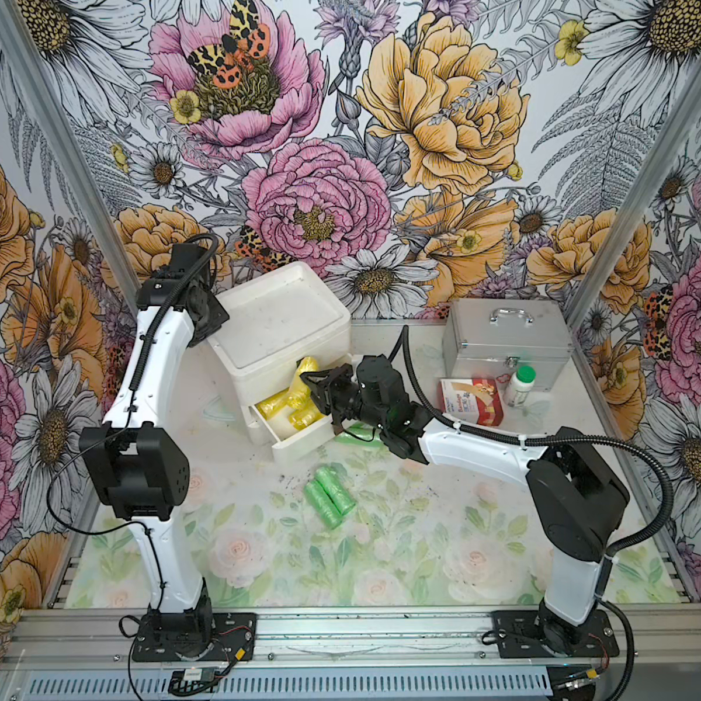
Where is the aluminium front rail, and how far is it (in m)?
(435, 639), 0.767 m
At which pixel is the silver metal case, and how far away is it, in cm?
(480, 344), 100.2 cm
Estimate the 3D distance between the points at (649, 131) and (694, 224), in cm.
21.4
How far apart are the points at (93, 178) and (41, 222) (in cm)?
18.2
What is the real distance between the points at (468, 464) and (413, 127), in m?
0.671
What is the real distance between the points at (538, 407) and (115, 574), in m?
0.965
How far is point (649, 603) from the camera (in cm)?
79.6
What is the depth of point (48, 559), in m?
0.853
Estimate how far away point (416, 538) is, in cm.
86.6
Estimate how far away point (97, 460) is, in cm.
49.8
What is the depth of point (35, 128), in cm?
82.2
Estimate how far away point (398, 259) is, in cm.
112.2
